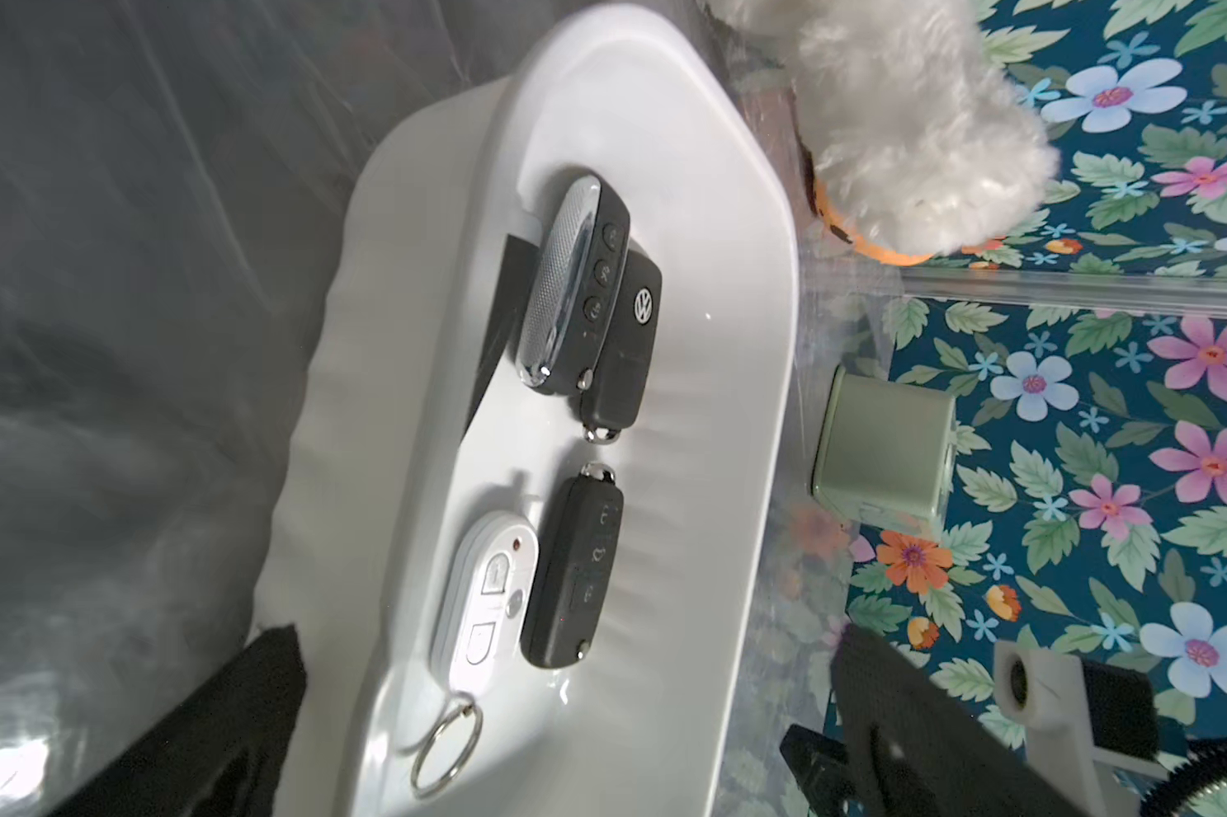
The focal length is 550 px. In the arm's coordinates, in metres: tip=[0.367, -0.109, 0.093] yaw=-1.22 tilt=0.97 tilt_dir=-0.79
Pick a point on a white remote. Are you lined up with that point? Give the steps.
White remote: at (498, 553)
Going straight down, the gripper lands at: (337, 530)
Offset right in the picture ≈ 0.043 m
Offset up in the picture ≈ -0.019 m
Picture right, in the arm's axes = (cos(yaw), sin(yaw)) = (cos(-1.22), sin(-1.22)) = (0.344, -0.939)
Picture up, in the arm's axes = (-sin(yaw), cos(yaw)) = (0.939, 0.344)
Move = offset right × picture right + offset up × picture up = 0.043 × (0.344, -0.939) + (-0.019) × (0.939, 0.344) = (-0.003, -0.047) m
Target = tip + move = (0.367, -0.109) + (-0.003, -0.047) = (0.364, -0.156) m
Length of the move = √((-0.003)² + (-0.047)²) = 0.047 m
Lined up (within 0.02 m)? 0.047 ≥ 0.02, so no
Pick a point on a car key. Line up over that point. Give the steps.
Car key: at (581, 529)
Going straight down, the gripper lands at: (337, 530)
Offset right in the picture ≈ 0.075 m
Offset up in the picture ≈ -0.022 m
Picture right, in the arm's axes = (cos(yaw), sin(yaw)) = (cos(-1.22), sin(-1.22)) = (0.344, -0.939)
Picture up, in the arm's axes = (-sin(yaw), cos(yaw)) = (0.939, 0.344)
Move = offset right × picture right + offset up × picture up = 0.075 × (0.344, -0.939) + (-0.022) × (0.939, 0.344) = (0.005, -0.078) m
Target = tip + move = (0.367, -0.109) + (0.005, -0.078) = (0.372, -0.187) m
Length of the move = √(0.005² + (-0.078)²) = 0.078 m
Lined up already (within 0.02 m)? 0.078 ≥ 0.02, so no
